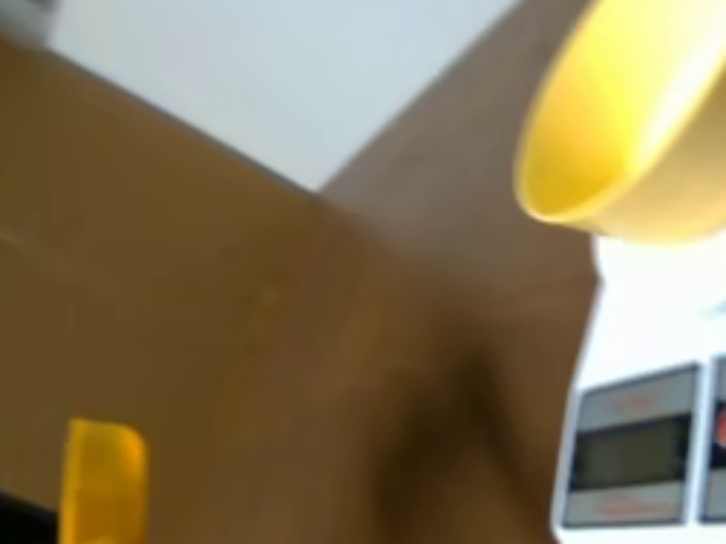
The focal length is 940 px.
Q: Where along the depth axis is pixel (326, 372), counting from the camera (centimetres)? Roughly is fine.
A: 76 centimetres
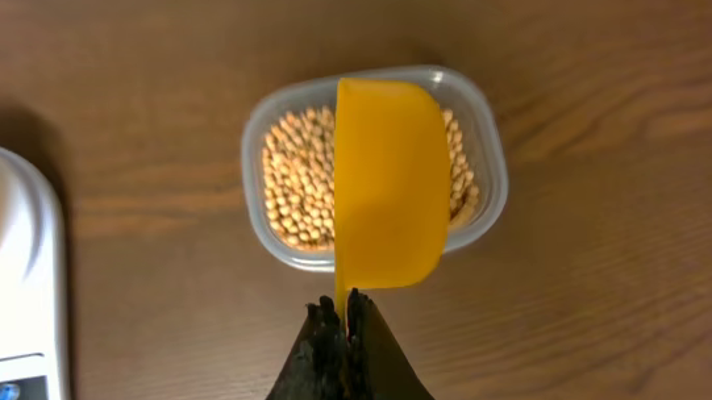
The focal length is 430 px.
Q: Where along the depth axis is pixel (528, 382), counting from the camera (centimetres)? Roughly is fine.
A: 32 centimetres
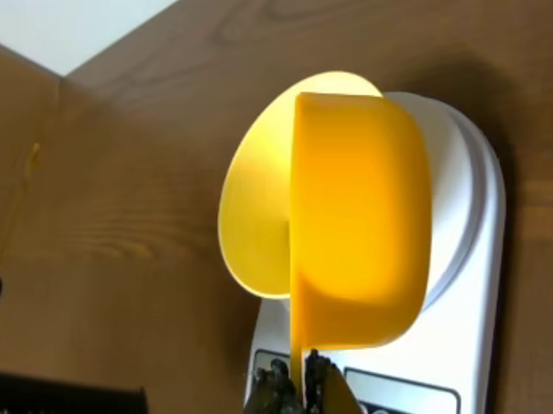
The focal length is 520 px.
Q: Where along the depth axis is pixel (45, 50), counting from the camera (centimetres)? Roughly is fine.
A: 90 centimetres
